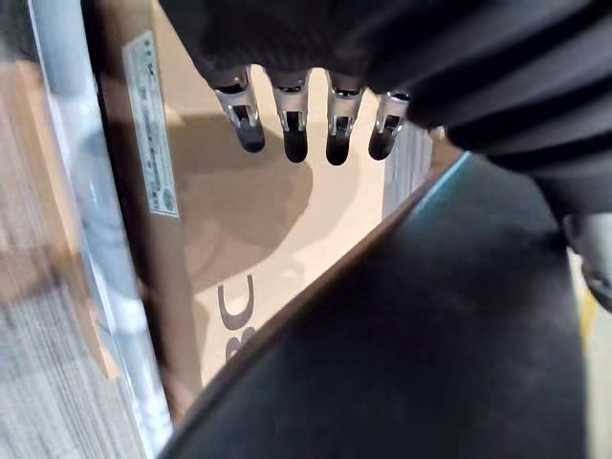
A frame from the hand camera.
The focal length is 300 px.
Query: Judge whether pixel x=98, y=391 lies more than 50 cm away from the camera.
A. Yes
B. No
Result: A.
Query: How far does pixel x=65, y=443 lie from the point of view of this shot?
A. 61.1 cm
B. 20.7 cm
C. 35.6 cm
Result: A.
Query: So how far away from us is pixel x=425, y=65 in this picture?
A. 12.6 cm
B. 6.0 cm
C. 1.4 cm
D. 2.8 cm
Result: B.
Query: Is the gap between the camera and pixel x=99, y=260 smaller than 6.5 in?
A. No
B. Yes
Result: A.
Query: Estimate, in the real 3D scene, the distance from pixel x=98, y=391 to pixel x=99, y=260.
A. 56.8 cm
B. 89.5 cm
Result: A.
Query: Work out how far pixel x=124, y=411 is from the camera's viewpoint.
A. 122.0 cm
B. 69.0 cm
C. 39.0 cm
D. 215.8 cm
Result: B.
